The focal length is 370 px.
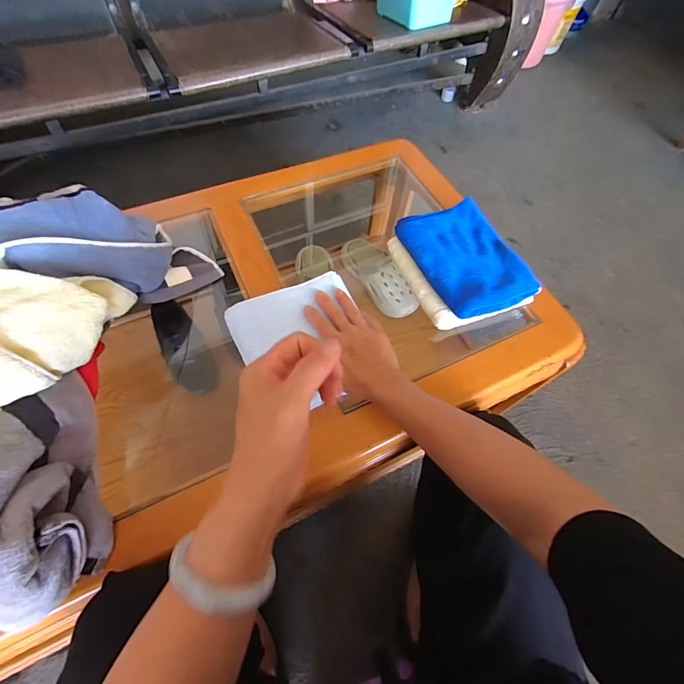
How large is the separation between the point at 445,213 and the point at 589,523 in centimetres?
46.3

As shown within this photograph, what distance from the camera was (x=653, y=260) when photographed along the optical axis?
113.1 centimetres

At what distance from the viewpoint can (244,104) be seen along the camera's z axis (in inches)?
42.86

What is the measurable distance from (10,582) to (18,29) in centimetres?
147.6

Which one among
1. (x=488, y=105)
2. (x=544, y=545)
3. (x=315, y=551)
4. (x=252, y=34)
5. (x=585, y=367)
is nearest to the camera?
(x=544, y=545)

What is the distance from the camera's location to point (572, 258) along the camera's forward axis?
42.70 inches

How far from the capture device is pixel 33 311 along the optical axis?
359 mm

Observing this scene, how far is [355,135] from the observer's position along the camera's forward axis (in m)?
1.433

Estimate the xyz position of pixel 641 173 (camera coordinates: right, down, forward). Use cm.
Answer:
(96.3, -54.9, 116.0)

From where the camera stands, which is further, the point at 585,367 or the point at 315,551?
the point at 585,367

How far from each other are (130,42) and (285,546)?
1.432 metres

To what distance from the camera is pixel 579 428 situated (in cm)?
90.5

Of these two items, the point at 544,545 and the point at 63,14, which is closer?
the point at 544,545

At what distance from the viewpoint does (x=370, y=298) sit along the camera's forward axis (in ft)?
3.146

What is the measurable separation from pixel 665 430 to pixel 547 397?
288mm

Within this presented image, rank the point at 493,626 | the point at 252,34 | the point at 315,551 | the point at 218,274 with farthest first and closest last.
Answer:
the point at 252,34, the point at 315,551, the point at 218,274, the point at 493,626

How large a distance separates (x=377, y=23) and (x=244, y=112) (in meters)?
0.553

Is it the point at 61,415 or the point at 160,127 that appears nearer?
the point at 61,415

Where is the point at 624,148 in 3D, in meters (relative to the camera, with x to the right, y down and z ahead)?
(0.977, -0.676, 1.242)

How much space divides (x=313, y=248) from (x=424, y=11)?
31.83 inches

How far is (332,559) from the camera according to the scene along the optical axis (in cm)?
77.5

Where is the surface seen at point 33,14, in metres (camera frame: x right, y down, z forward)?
(-0.906, -0.962, 1.006)

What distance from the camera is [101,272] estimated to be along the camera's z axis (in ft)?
1.437
